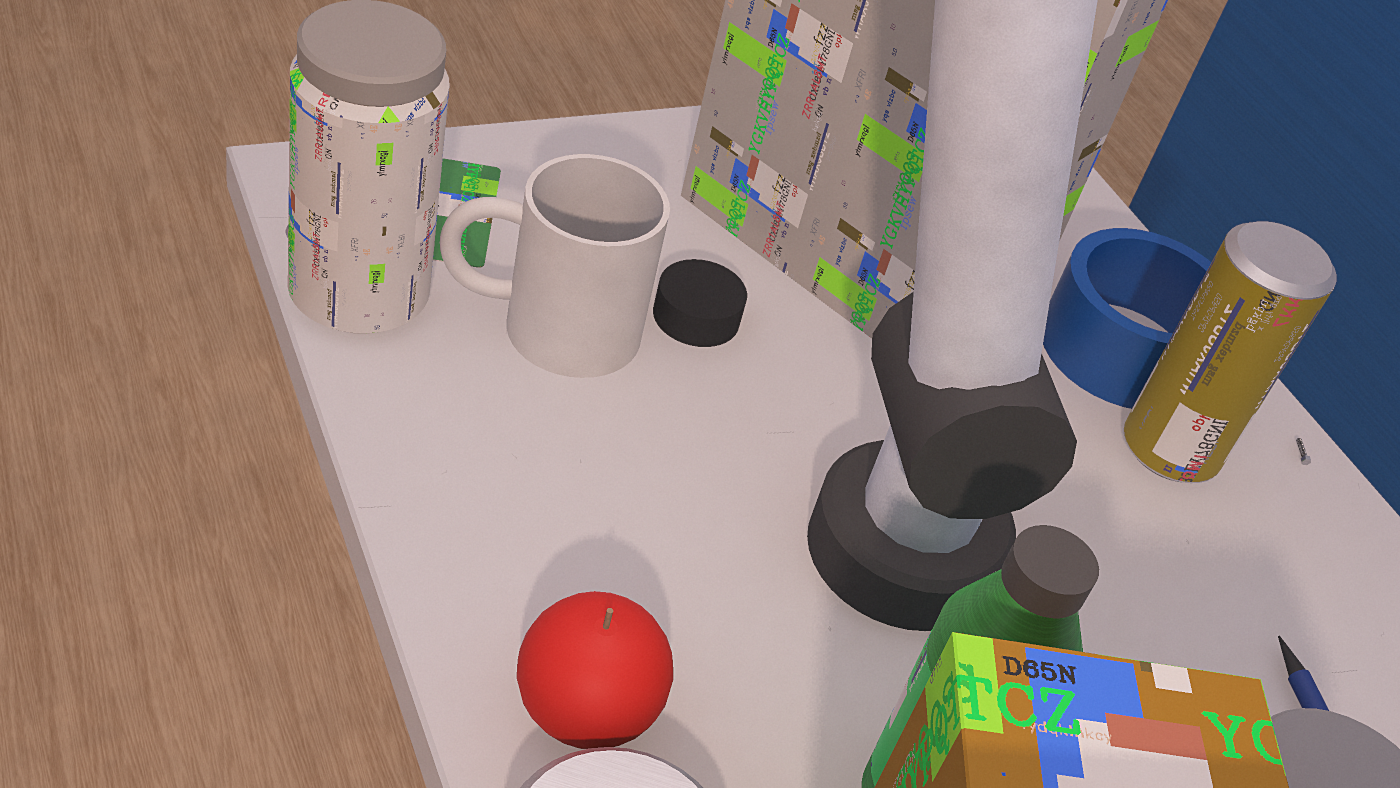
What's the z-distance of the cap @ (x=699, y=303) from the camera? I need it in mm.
approximately 798 mm
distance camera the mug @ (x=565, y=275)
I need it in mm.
approximately 728 mm
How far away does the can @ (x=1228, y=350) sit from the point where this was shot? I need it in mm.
approximately 737 mm
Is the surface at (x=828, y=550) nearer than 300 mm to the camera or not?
no
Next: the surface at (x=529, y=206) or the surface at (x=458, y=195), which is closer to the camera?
the surface at (x=529, y=206)
